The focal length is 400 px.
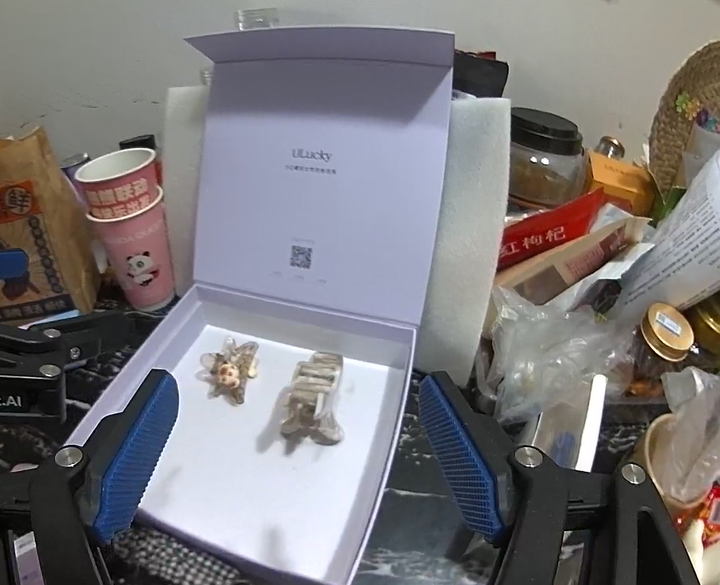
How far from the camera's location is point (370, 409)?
0.343 metres

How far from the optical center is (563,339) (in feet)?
0.830

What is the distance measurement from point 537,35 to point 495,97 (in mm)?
286

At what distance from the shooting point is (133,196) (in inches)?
12.96

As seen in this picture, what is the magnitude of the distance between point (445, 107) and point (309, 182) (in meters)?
0.133

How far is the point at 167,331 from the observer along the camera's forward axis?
0.340 m

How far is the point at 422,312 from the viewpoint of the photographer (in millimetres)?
346

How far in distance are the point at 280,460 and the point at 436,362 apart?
0.535ft

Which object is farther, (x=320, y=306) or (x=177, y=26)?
(x=177, y=26)

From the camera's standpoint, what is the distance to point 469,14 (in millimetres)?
413

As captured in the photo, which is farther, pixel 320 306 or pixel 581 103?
pixel 581 103

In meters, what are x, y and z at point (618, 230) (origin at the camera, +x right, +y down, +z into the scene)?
(0.205, -0.044, 0.260)

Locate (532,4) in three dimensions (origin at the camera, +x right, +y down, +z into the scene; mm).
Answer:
(250, -372, 390)

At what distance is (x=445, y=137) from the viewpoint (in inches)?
11.88

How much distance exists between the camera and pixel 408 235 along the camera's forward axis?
0.326 meters

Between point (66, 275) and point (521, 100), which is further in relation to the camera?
point (521, 100)

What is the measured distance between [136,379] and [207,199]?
18.3 centimetres
